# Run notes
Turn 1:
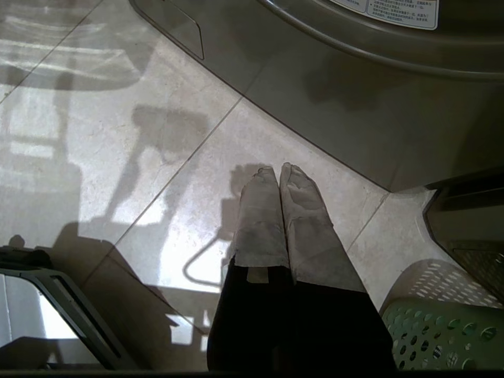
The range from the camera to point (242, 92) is 25.5 inches.
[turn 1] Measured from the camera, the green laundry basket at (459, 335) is 15.5 inches away.
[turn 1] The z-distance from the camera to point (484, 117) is 12.8 inches.
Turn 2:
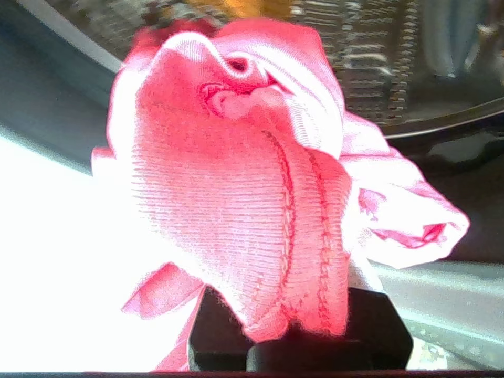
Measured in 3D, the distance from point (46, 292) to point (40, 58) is 19.2 inches.
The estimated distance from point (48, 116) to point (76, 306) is 18.4 inches.
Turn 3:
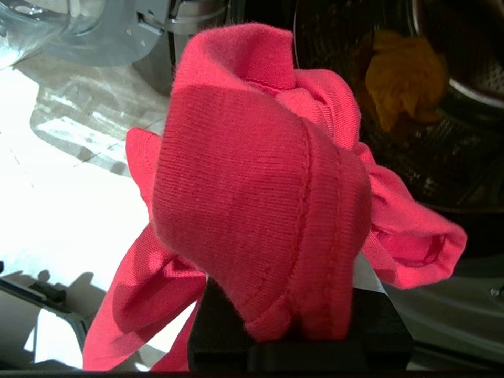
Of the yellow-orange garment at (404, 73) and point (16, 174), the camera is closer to the yellow-orange garment at (404, 73).
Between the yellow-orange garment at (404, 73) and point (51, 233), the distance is 34.8 inches.
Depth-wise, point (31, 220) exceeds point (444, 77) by 4.3 inches.
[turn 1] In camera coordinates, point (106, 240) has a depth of 23.9 inches.
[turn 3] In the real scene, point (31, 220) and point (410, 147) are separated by 35.0 inches, point to point.
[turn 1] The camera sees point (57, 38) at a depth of 25.4 inches.
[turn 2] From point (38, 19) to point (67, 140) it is 3.7 inches.
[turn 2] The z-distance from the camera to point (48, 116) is 10.2 inches.
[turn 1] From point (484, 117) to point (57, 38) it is 28.2 inches.
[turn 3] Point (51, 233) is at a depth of 31.9 inches.
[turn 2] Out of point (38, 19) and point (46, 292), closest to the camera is point (38, 19).
